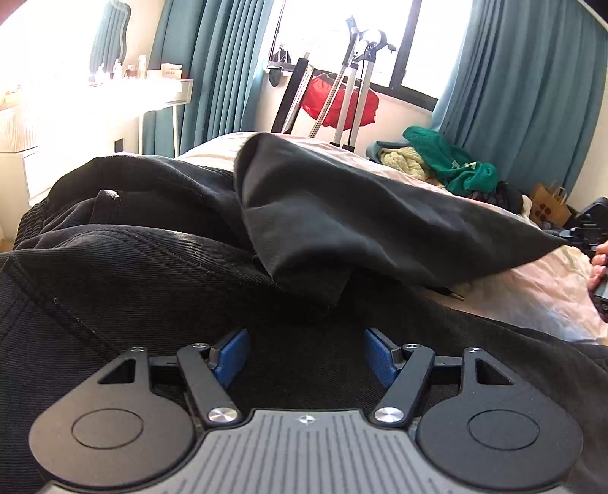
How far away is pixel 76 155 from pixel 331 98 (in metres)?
1.067

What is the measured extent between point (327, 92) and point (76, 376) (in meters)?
1.367

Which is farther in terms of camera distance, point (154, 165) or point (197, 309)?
point (154, 165)

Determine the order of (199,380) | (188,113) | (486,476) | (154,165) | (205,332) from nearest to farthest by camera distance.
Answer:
1. (486,476)
2. (199,380)
3. (205,332)
4. (154,165)
5. (188,113)

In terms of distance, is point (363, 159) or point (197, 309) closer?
point (197, 309)

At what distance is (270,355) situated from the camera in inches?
6.73

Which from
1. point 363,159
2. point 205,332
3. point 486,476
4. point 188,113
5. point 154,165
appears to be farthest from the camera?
point 188,113

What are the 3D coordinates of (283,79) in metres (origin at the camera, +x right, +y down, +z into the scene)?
(-0.160, -1.169, 1.498)

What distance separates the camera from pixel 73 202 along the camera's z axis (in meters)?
0.224

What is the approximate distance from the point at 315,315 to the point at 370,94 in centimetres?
137.6

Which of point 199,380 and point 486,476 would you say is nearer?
point 486,476

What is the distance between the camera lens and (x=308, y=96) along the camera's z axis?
1.170 metres

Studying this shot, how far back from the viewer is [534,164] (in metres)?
1.453

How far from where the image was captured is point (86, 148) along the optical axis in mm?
789

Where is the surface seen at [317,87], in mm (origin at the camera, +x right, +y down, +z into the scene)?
(42, -836, 1145)

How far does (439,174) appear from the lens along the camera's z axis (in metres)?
1.381

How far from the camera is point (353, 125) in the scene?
1.081 m

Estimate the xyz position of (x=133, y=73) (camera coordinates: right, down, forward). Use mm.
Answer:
(-983, -1084, 1089)

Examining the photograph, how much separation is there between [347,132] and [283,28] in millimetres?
1019

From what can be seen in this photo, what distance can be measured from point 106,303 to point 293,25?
2112 mm

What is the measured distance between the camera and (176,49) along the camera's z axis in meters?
1.292

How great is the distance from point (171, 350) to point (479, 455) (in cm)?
14.4

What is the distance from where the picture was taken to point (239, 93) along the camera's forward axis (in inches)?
57.89
